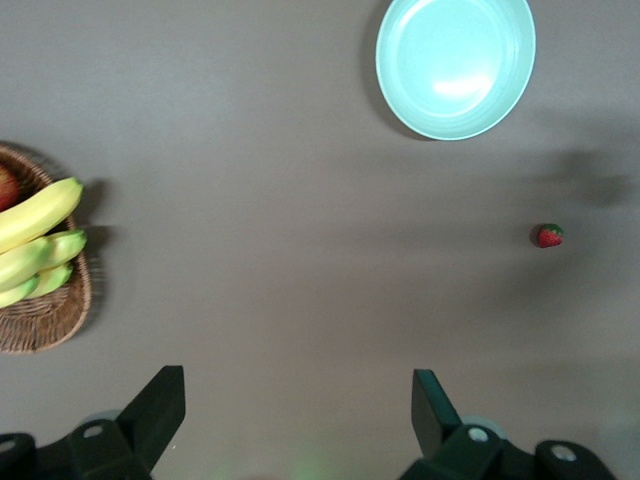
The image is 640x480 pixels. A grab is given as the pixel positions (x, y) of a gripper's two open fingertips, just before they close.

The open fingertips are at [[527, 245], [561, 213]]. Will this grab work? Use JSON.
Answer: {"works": false, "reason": "slips"}

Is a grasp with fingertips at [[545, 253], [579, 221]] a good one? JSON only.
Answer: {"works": false, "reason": "slips"}

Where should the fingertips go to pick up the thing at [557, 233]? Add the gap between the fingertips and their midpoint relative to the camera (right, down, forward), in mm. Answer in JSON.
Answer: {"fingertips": [[537, 218], [561, 248]], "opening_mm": 65, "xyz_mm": [333, -15, 566]}

